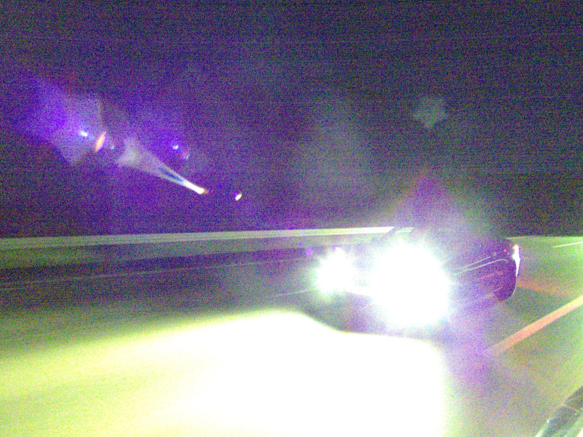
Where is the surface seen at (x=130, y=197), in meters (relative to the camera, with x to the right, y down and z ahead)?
(-7.78, -0.96, 18.36)

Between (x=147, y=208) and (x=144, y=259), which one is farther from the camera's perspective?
(x=147, y=208)

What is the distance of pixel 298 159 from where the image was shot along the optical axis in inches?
967

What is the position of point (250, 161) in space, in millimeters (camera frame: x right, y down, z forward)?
(-1975, -2652, 18802)

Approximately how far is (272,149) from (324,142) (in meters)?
6.11

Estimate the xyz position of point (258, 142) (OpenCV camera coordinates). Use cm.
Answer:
(-161, -350, 1863)

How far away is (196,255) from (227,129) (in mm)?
6154

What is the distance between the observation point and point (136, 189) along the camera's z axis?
17.6 m

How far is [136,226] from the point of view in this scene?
17.6m

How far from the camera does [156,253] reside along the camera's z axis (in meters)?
13.5

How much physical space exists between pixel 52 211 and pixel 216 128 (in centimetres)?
748

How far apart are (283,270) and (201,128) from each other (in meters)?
9.48

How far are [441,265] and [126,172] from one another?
1563 cm

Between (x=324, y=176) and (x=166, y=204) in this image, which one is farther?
(x=324, y=176)

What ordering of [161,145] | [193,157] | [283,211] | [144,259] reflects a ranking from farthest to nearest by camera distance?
[283,211] → [193,157] → [161,145] → [144,259]

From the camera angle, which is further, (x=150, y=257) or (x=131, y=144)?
(x=131, y=144)

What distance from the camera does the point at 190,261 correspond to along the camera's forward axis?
12310 mm

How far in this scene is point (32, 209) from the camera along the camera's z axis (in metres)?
15.9

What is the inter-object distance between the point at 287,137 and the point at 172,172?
6350mm

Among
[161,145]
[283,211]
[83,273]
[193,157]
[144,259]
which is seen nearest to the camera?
[83,273]

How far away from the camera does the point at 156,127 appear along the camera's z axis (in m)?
18.5

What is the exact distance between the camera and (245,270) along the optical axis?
1051cm

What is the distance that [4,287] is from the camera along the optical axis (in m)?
7.52
